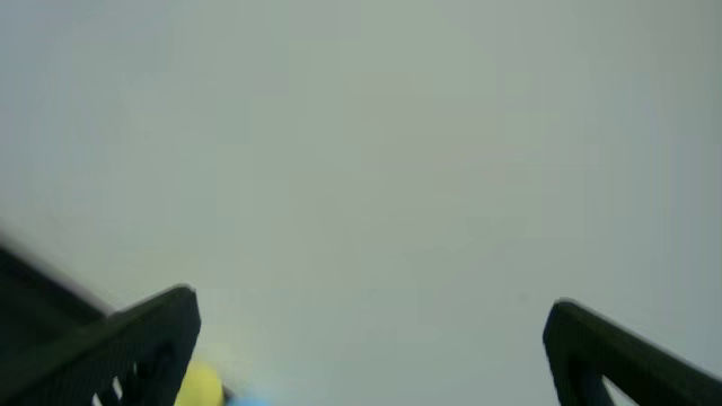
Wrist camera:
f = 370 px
What is the depth value of the surface at (174, 268) (cm)? Reply in plain English.
Looks like 44.7 cm.
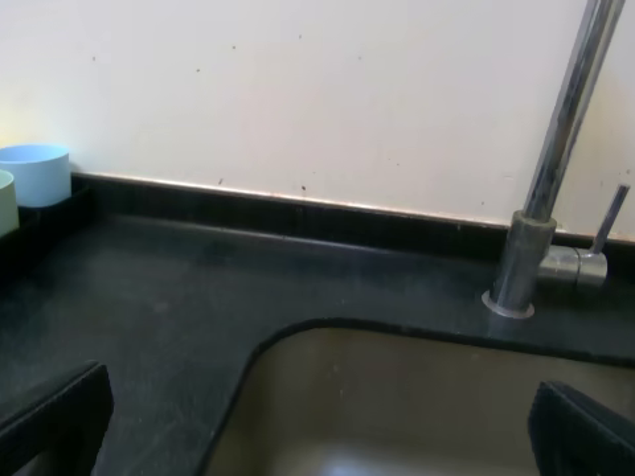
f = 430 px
What is the depth value of the surface at (238, 430) (cm)? Reply in plain English.
Looks like 28.9 cm.
